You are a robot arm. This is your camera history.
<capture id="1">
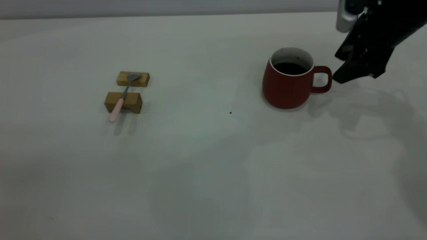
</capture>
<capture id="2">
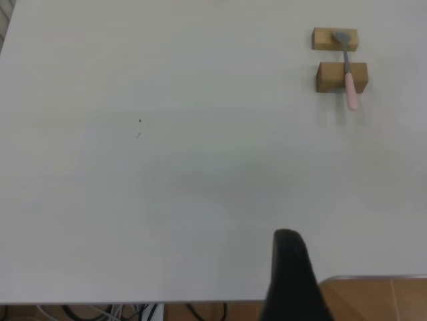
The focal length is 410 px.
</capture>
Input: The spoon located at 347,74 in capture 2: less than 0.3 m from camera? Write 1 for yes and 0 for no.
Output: 0
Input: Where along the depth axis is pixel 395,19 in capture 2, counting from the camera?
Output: approximately 0.63 m
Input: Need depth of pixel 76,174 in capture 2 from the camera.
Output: approximately 0.53 m
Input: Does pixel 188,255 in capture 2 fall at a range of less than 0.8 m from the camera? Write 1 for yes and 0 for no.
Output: 1
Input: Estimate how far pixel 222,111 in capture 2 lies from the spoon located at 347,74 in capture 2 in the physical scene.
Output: approximately 0.17 m
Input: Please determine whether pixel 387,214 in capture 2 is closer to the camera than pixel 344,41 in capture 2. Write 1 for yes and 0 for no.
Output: 1
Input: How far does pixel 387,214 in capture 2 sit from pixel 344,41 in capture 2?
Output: approximately 0.25 m
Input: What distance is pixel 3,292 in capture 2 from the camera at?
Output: approximately 0.46 m
